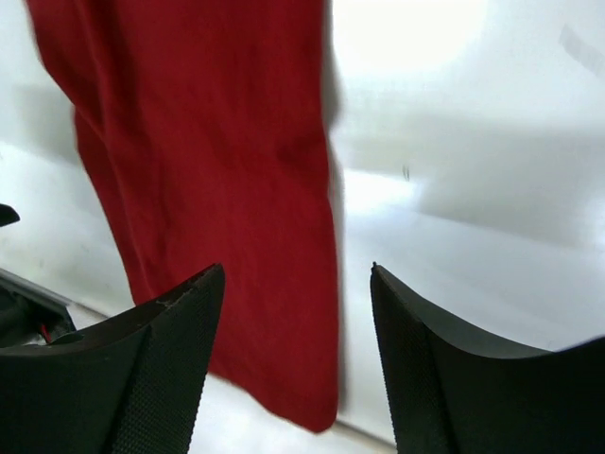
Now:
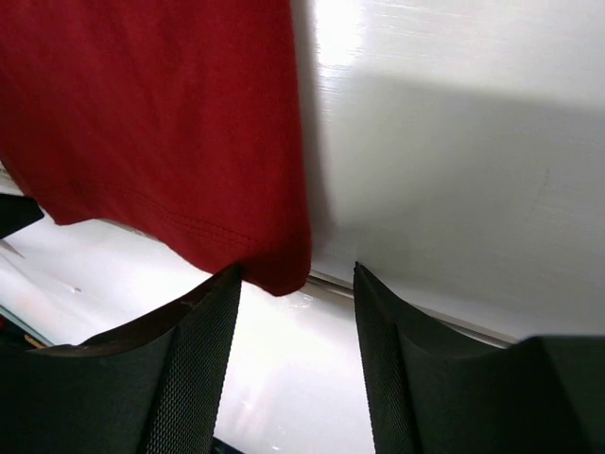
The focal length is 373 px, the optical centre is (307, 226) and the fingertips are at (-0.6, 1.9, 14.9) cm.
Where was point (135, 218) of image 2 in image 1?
[230, 372]
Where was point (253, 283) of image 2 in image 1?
[289, 418]
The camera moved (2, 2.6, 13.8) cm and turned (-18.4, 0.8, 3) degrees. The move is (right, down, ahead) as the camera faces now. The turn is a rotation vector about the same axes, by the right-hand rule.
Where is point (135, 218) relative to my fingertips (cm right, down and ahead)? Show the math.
In image 1: (230, 372)
Lens distortion: small
Corrected for the turn = (230, 372) rotated by (18.4, -0.8, -3) degrees = (234, 249)
Shift in x = 234 − 135 = 99 px
Pixels from centre = 234 − 307 = -73 px
Depth = (focal length × move right − pixels from centre × move ahead) ÷ shift = (373 × 2 − (-73) × 13.8) ÷ 99 = (746 − (-1007.4)) ÷ 99 = 1753.4 ÷ 99 = 17.7 cm
Right of the camera = (x − centre x) × depth ÷ focal length = (135 − 307) × 17.7 ÷ 373 = -8.2 cm
Down from the camera = (y − centre y) × depth ÷ focal length = (218 − 226) × 17.7 ÷ 373 = -0.4 cm
From the fingertips = (right, down, depth) − fingertips = (-8.2, -0.4, 17.7) − (-0.6, 1.9, 14.9) = (-7.6, -2.3, 2.8) cm
Between the fingers? no
